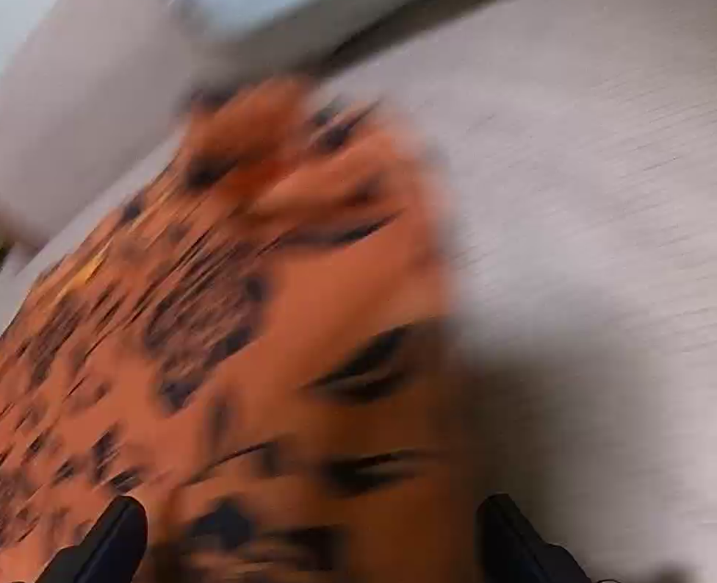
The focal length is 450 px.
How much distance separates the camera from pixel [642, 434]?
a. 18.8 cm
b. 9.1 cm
b
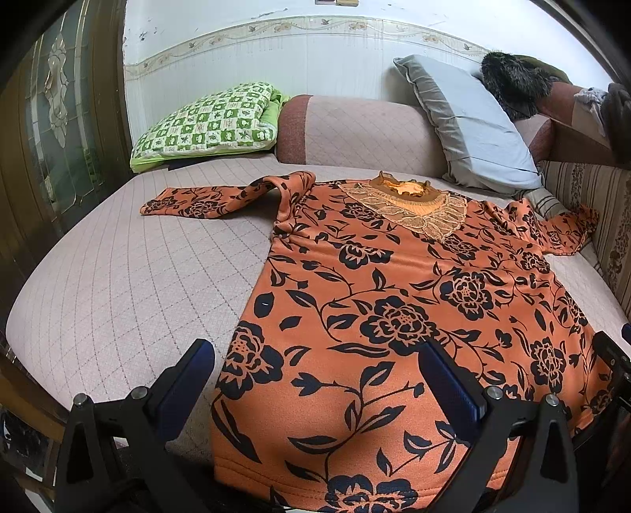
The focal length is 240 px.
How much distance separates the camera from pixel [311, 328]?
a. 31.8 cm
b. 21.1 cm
b
